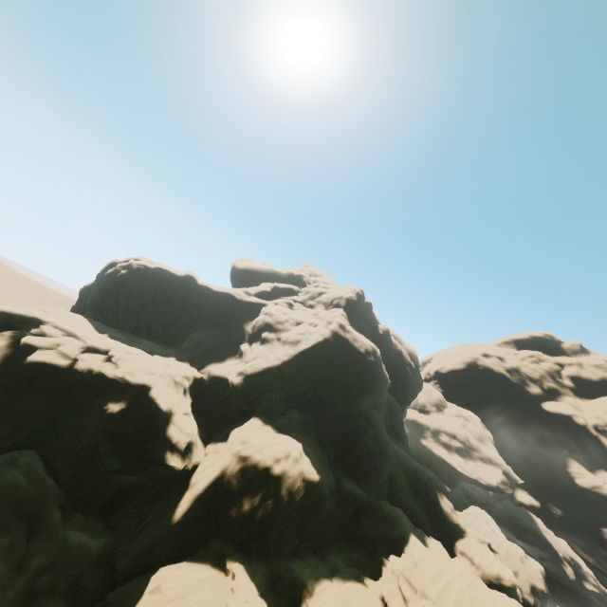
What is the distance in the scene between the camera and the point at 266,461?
26500 millimetres

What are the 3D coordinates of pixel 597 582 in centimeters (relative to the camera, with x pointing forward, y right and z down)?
(6231, 6027, 5735)

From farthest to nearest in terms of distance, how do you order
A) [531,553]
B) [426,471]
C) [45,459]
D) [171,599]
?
[531,553]
[426,471]
[45,459]
[171,599]

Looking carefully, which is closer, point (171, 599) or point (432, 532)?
point (171, 599)

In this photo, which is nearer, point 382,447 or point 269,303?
point 382,447

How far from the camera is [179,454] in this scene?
24.9m

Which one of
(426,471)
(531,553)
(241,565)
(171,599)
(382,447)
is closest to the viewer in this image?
(171,599)

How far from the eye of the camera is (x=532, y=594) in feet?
157

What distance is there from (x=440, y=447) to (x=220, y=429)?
68930 millimetres

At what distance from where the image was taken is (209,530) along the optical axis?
23516mm

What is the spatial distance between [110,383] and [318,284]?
41872 millimetres

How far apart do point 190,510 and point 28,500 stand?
1087cm

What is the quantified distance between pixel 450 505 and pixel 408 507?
950cm

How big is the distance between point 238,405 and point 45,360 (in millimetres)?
17900

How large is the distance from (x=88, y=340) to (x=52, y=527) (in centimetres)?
1617

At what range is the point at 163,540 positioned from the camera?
22172mm

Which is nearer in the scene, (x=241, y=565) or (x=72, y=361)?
(x=241, y=565)

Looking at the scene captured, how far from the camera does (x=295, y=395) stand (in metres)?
38.8

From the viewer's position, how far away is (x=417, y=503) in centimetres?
4191

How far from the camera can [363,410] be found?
4312 centimetres

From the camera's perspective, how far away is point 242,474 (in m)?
25.8

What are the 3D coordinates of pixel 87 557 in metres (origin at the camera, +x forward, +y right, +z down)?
(20.52, -14.59, 17.15)

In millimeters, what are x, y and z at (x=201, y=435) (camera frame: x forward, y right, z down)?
(30703, -10314, 13385)
